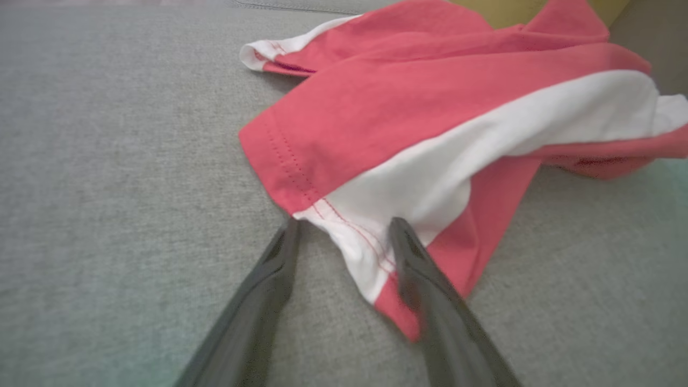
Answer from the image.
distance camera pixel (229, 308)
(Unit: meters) 0.067 meters
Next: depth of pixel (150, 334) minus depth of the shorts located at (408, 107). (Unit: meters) -0.035 meters
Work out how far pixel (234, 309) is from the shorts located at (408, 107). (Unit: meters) 0.093 meters
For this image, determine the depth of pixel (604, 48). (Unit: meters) 0.111 meters
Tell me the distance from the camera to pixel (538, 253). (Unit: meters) 0.118 meters
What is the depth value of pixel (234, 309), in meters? 0.066 meters
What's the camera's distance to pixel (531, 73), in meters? 0.107 meters
